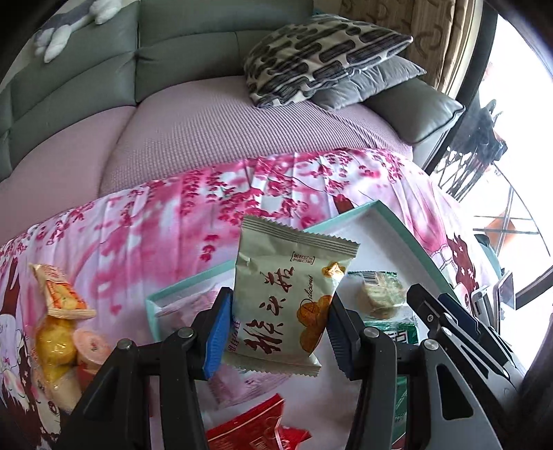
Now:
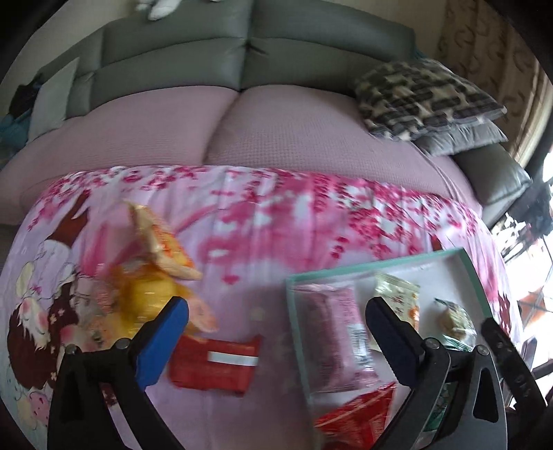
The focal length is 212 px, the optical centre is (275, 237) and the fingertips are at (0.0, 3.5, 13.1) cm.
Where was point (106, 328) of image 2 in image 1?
[41, 377]
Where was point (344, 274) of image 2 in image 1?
[212, 277]
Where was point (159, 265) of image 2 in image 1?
[53, 315]
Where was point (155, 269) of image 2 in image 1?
[50, 320]
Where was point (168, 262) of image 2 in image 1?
[57, 311]
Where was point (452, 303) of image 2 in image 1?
[372, 272]
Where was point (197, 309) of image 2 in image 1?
[91, 345]
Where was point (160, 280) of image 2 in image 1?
[54, 329]
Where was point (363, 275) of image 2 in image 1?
[232, 271]
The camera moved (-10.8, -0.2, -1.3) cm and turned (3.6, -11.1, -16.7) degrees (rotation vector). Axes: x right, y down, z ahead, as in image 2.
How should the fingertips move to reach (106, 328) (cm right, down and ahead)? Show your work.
In image 1: (41, 377)
Lens distortion: too large to triangulate
Depth ≈ 12.1 cm
Right of the camera ≈ -13.9 cm
Down from the camera ≈ 7.5 cm
From the fingertips = (right, down, depth) − fingertips = (-13.9, 7.5, 12.1) − (0.0, 3.5, 13.1) = (-13.9, 4.0, -1.0) cm
If I closed now, would that point be between the fingertips? no
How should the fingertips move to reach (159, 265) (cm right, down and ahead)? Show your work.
In image 1: (53, 315)
Lens distortion: too large to triangulate
Depth ≈ 15.0 cm
Right of the camera ≈ -9.3 cm
Down from the camera ≈ 2.2 cm
From the fingertips = (right, down, depth) − fingertips = (-9.3, 2.2, 15.0) − (0.0, 3.5, 13.1) = (-9.3, -1.3, 1.9) cm
If I closed now, would that point be between the fingertips? no
